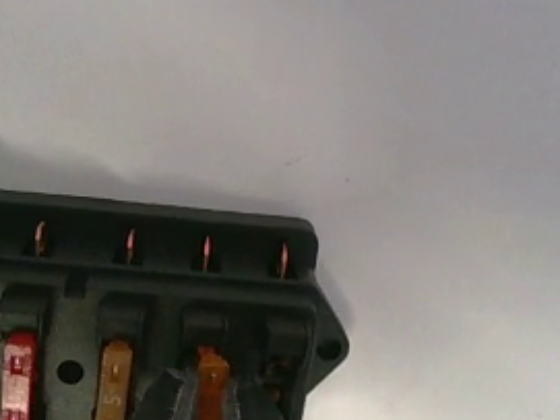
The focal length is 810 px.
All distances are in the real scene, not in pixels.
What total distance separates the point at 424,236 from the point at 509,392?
0.148 feet

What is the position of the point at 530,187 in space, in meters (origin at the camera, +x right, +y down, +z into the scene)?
(0.052, -0.004, 0.174)

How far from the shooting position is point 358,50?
0.531ft

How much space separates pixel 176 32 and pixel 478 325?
9.1cm

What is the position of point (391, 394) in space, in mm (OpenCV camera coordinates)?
(26, 42, 186)

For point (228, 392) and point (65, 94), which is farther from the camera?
point (65, 94)

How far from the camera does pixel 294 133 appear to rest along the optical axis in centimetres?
16.5

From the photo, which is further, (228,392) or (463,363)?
(463,363)

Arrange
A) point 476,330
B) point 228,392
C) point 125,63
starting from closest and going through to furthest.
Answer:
point 228,392
point 125,63
point 476,330

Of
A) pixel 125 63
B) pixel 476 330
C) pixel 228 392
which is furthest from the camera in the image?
pixel 476 330

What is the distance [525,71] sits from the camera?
0.167 m

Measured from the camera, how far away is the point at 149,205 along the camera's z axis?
162 mm

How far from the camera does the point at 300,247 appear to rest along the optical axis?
16.0cm

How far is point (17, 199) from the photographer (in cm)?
15.2

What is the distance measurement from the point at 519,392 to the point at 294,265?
0.068 m

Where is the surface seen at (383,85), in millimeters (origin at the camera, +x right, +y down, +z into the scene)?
(20, -24, 164)

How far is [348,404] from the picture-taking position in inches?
7.30

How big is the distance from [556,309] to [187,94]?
94 mm

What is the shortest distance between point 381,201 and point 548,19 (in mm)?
47

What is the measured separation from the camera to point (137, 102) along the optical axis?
0.524ft

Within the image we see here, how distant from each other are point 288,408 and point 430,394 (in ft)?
0.153

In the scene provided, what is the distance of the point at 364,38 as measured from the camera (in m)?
0.161
